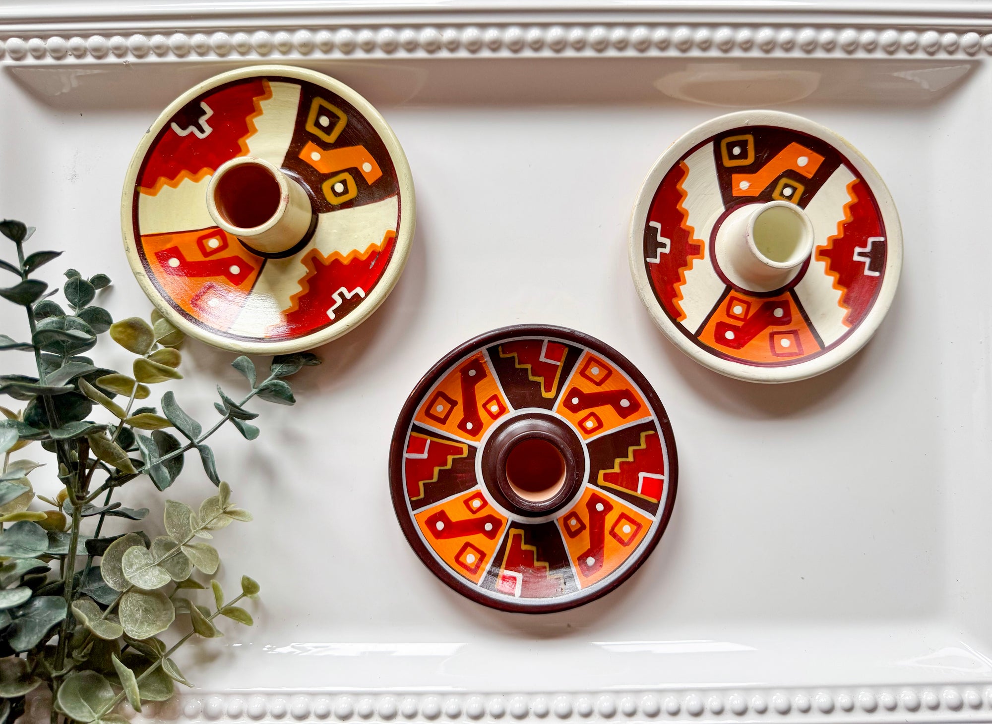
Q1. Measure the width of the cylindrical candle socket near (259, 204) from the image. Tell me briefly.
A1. Best guess: 27 millimetres.

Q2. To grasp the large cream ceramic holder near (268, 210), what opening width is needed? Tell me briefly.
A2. Close to 104 millimetres.

